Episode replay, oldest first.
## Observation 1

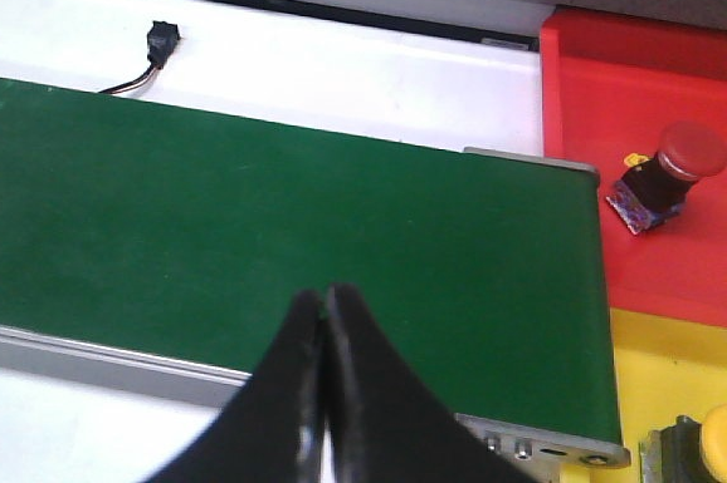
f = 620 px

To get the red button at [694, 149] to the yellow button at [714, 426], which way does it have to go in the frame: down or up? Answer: down
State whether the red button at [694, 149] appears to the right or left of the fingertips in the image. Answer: right
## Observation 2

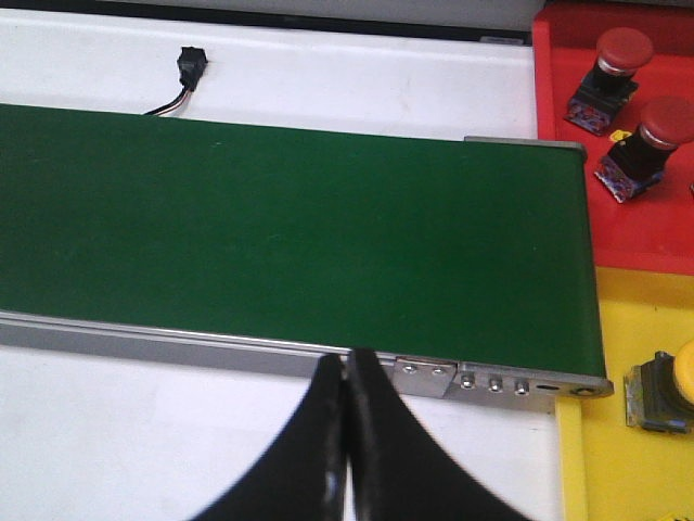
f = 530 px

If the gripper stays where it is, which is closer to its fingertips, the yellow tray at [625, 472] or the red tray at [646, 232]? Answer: the yellow tray
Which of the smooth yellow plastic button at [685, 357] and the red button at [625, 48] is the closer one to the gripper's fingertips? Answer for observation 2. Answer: the smooth yellow plastic button
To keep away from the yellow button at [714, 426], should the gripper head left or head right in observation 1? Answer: left
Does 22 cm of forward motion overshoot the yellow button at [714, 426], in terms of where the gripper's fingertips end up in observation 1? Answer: yep
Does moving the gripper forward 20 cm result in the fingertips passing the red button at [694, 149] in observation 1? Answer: nope
